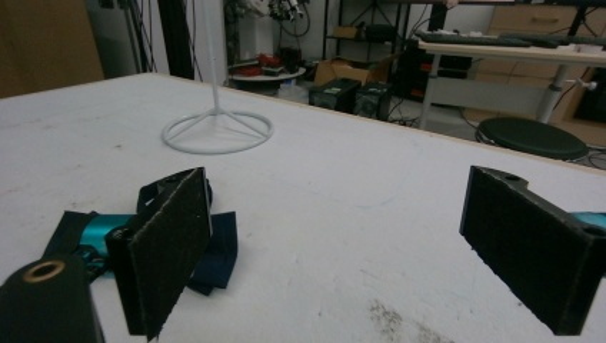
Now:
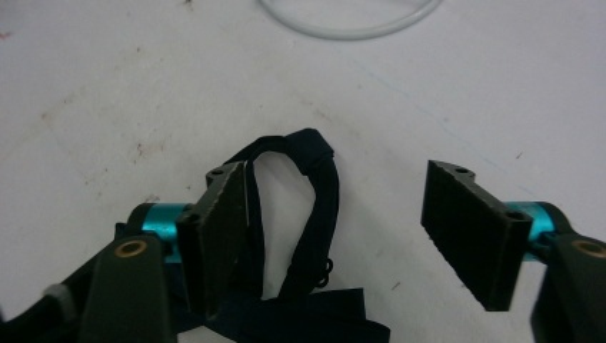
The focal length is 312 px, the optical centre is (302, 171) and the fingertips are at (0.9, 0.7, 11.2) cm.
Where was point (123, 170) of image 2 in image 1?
[58, 215]
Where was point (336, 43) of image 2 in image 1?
[213, 155]
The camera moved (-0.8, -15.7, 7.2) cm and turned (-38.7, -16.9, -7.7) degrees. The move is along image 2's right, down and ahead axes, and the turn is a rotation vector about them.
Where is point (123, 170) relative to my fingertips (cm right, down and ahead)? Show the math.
Match in image 1: (58, 215)
Lens distortion: small
Without the rotation = (58, 215) rotated by (38.7, 16.9, 7.7) degrees = (167, -32)
Parallax in y = -32 - 170 = -202 px
Pixels from centre = -32 - 171 = -203 px
Depth = (focal length * move down - pixels from centre * move ahead) / parallax = (312 * (-15.7) - (-203) * 7.2) / (-202) = (-4898.4 - (-1461.6)) / (-202) = -3436.8 / (-202) = 17.0 cm
Right of the camera = (x - centre x) * depth / focal length = (123 - 302) * 17.0 / 312 = -9.8 cm
Down from the camera = (y - centre y) * depth / focal length = (170 - 171) * 17.0 / 312 = -0.1 cm
From the fingertips = (right, down, depth) - fingertips = (-9.8, -0.1, 17.0) - (0.9, 0.7, 11.2) = (-10.7, -0.8, 5.8) cm
Is that point where the fingertips would close? no
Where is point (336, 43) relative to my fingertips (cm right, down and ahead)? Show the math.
Match in image 1: (213, 155)
Lens distortion: small
Without the rotation = (213, 155) rotated by (38.7, 16.9, 7.7) degrees = (319, -110)
Parallax in y = -110 - 43 = -153 px
Pixels from centre = -110 - 171 = -281 px
Depth = (focal length * move down - pixels from centre * move ahead) / parallax = (312 * (-15.7) - (-281) * 7.2) / (-153) = (-4898.4 - (-2023.2)) / (-153) = -2875.2 / (-153) = 18.8 cm
Right of the camera = (x - centre x) * depth / focal length = (336 - 302) * 18.8 / 312 = 2.0 cm
Down from the camera = (y - centre y) * depth / focal length = (43 - 171) * 18.8 / 312 = -7.7 cm
From the fingertips = (right, down, depth) - fingertips = (2.0, -7.7, 18.8) - (0.9, 0.7, 11.2) = (1.1, -8.4, 7.6) cm
Is that point where the fingertips would close? no
